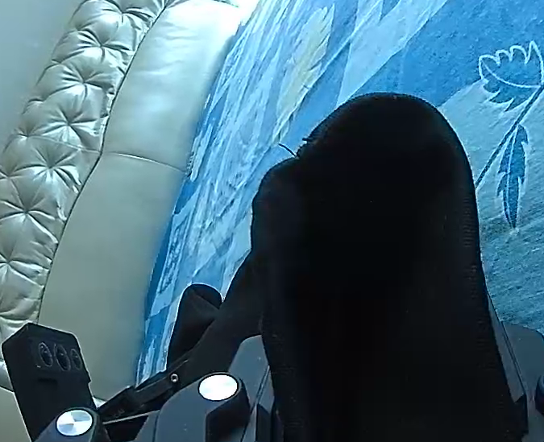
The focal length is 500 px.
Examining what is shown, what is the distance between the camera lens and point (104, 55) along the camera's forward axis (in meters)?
1.375

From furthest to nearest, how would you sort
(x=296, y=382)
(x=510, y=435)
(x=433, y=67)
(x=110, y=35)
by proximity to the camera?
(x=110, y=35), (x=433, y=67), (x=296, y=382), (x=510, y=435)

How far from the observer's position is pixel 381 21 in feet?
0.826

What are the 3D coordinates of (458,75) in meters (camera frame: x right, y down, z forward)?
(0.063, -0.050, 0.155)

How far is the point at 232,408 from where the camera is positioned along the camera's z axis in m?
0.084

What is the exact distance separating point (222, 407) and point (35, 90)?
1.509 meters

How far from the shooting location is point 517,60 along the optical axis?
0.412 feet

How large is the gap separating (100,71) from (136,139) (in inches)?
10.78

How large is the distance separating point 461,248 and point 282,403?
0.047m

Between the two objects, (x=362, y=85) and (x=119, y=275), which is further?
(x=119, y=275)

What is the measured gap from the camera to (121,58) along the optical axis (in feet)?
4.501

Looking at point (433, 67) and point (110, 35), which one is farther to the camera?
point (110, 35)

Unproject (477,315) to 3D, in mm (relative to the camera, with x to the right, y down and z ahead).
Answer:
(37, 18, 85)

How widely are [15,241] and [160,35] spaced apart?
718 mm

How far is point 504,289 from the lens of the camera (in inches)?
4.23

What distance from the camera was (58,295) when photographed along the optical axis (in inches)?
43.79

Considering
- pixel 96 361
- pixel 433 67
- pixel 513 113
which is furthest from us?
pixel 96 361

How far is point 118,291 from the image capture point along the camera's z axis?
1135mm

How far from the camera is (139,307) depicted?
1132 mm

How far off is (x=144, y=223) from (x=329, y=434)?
1.163m

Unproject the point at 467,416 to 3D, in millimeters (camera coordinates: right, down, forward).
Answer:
(32, 35, 76)

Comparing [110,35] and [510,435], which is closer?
[510,435]

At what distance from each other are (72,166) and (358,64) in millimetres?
1145
